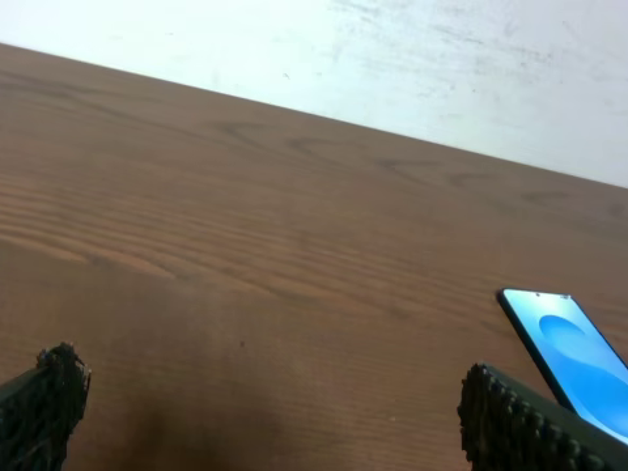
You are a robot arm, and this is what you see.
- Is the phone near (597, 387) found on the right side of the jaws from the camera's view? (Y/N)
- Y
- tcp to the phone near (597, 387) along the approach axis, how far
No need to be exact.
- 15 centimeters
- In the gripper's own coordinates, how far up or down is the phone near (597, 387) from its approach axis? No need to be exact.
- down by 16 centimeters
